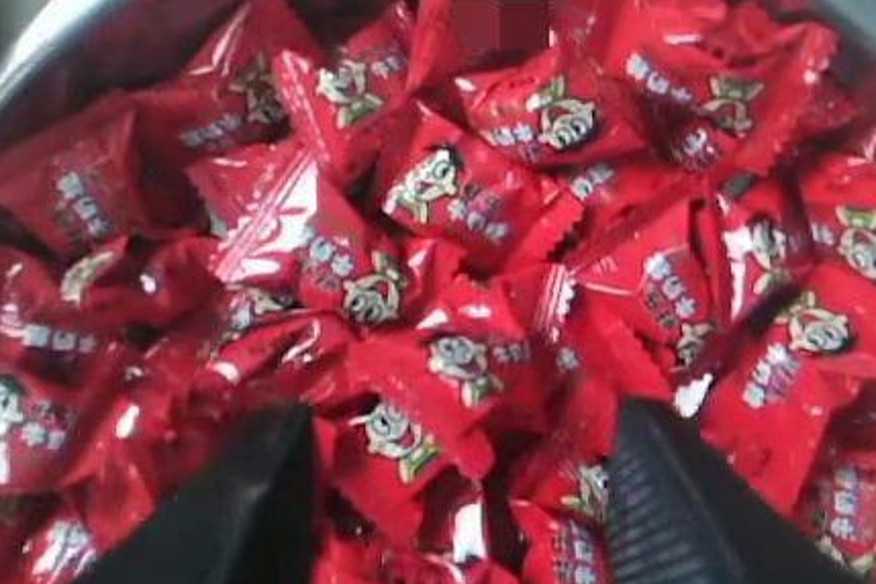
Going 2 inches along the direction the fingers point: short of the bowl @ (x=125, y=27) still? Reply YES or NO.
YES

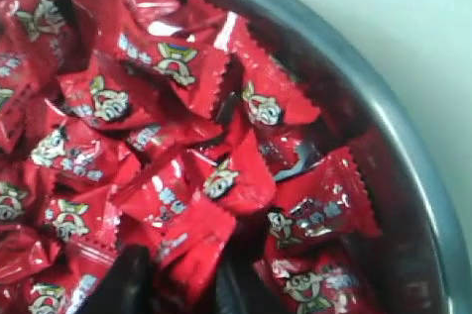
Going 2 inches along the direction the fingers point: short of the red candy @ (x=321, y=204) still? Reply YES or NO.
NO

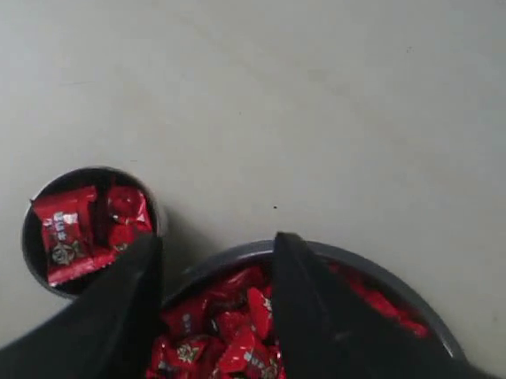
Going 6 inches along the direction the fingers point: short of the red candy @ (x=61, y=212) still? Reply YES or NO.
NO

